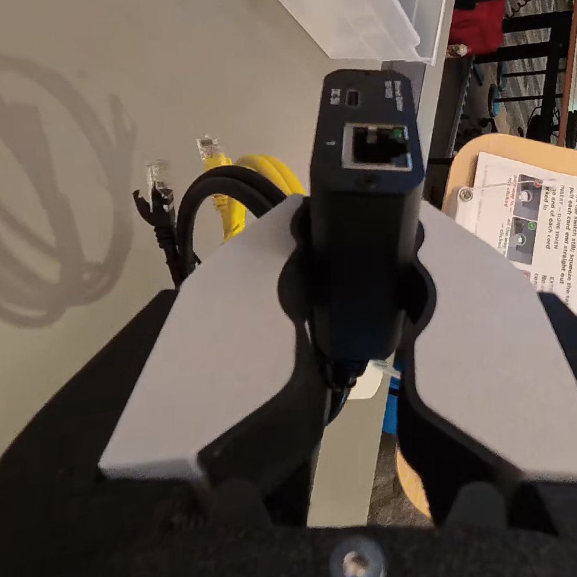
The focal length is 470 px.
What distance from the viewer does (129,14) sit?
0.268m

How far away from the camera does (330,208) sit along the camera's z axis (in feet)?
0.287

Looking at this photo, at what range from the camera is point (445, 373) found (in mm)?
74

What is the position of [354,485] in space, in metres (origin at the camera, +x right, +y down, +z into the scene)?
(0.087, 0.233, 0.581)

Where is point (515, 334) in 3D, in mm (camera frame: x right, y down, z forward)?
(41, 8, 79)

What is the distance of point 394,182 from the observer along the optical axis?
8.4cm

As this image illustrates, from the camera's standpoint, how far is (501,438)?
0.064 meters

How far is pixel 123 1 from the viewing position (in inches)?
10.44

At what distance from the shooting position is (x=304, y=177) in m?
0.420

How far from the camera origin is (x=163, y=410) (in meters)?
0.075

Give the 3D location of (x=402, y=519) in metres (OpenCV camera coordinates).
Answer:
(0.664, 1.265, 2.646)

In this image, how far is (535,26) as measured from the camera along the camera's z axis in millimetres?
2527
